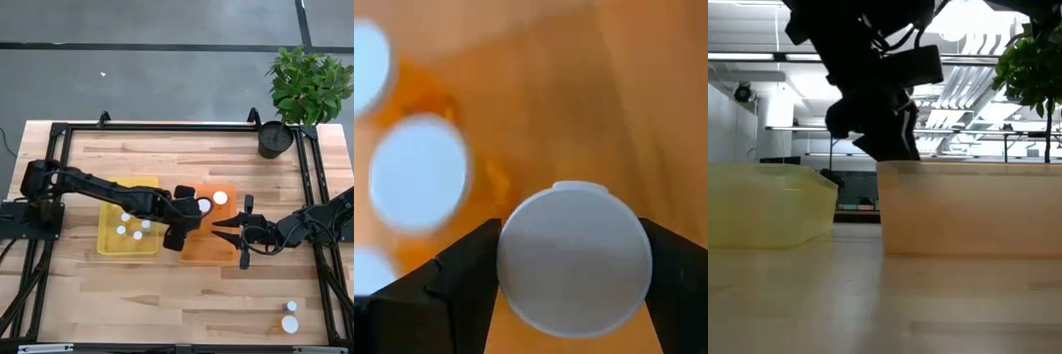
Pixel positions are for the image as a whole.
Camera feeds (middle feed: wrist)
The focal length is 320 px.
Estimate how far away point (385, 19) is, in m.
0.242
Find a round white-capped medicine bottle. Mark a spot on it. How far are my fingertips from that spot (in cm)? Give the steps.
Where the fingertips would meet: at (571, 235), depth ≈ 11.0 cm
Round white-capped medicine bottle: at (574, 259), depth ≈ 8.7 cm
Forward = object depth - fingertip depth = 8.7 - 11.0 = -2.3 cm
Right of the fingertips ≈ -0.1 cm
Down from the fingertips ≈ 0.3 cm
Distance = √(forward² + right² + down²) = √((-2.3)² + (-0.1)² + 0.3²) = 2.3 cm
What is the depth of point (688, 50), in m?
0.175
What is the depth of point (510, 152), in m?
0.196
